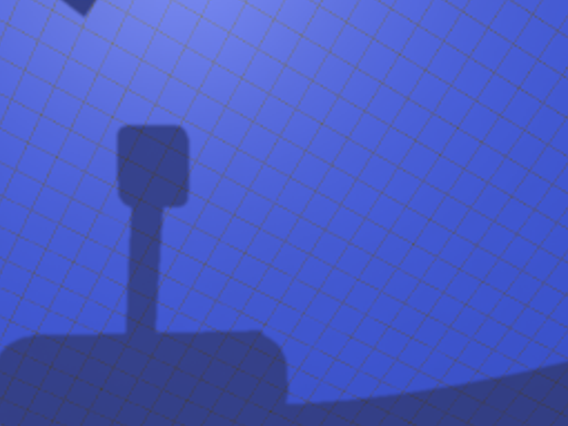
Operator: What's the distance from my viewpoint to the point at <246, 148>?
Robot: 427 millimeters
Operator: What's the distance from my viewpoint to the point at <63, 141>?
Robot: 407 millimeters
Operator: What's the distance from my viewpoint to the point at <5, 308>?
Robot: 431 millimeters
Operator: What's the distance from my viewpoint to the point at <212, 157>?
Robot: 425 millimeters
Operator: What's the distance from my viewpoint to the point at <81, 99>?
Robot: 402 millimeters
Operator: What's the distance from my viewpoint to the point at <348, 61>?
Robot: 422 millimeters
